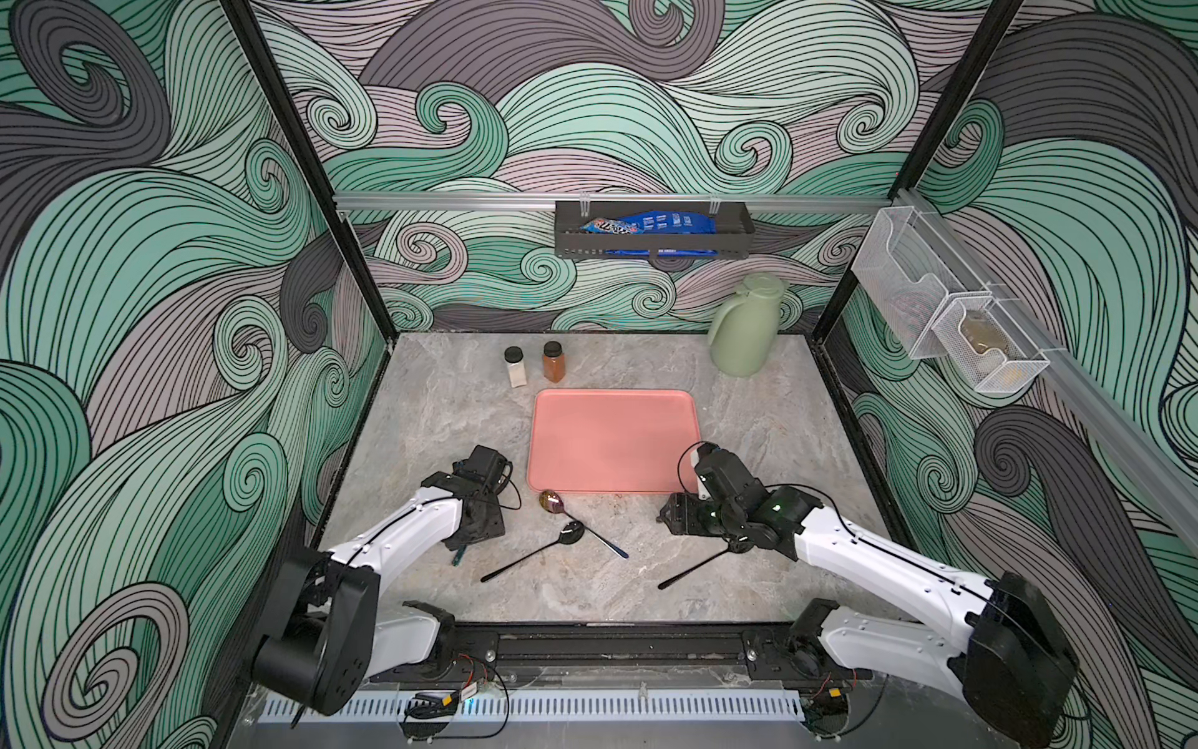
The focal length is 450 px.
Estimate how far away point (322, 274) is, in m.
0.97
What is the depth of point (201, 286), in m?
0.66
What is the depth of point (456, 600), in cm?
80.9
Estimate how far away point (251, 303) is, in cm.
76.6
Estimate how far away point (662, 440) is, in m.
1.02
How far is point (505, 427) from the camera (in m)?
1.05
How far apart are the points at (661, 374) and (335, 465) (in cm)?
78.9
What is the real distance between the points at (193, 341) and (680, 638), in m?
0.89
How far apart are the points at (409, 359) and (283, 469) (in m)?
0.41
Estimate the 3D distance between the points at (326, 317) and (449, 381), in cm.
30.2
